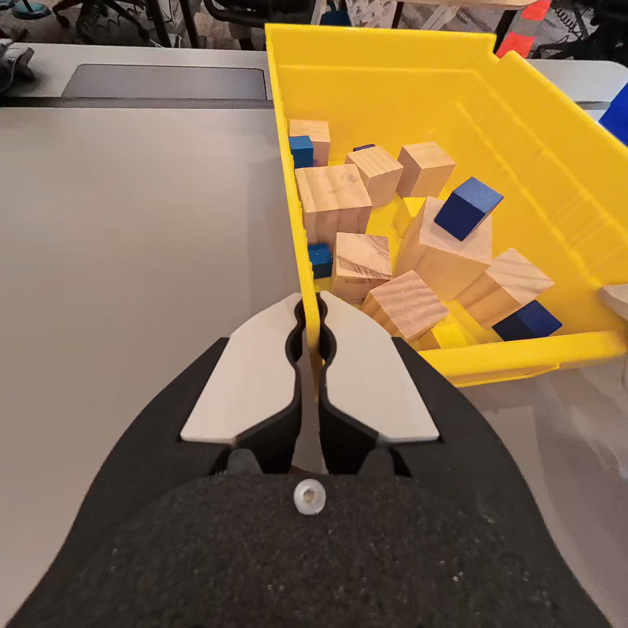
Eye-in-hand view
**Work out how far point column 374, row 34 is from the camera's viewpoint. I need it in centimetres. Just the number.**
22.9

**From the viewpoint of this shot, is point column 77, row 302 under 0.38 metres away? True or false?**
true

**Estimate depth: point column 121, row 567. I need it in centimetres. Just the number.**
4.1

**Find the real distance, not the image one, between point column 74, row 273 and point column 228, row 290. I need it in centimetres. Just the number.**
12.4

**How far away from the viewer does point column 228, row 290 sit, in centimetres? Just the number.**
21.5

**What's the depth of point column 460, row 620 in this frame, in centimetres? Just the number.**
3.6

